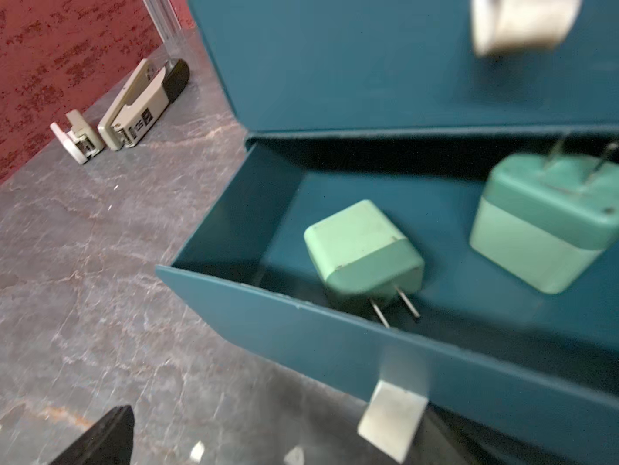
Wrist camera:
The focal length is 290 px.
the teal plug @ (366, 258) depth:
0.13 m.
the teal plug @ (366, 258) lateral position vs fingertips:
Right: 0.04 m.
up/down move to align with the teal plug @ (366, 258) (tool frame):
Up: 0.03 m.
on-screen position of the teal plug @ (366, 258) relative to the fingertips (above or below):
Above.
